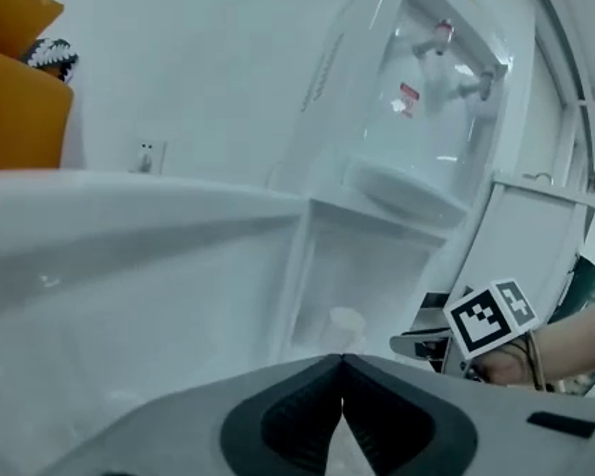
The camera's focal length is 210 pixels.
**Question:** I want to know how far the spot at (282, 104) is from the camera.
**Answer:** That's 50.1 centimeters.

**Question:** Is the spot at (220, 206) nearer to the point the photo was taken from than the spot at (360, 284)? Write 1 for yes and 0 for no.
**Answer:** 1

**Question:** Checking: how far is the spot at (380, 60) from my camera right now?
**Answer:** The depth is 19.3 centimeters.

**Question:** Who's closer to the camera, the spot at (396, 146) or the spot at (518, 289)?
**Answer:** That's the spot at (518, 289).

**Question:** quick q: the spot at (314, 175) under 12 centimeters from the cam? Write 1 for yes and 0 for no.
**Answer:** 0

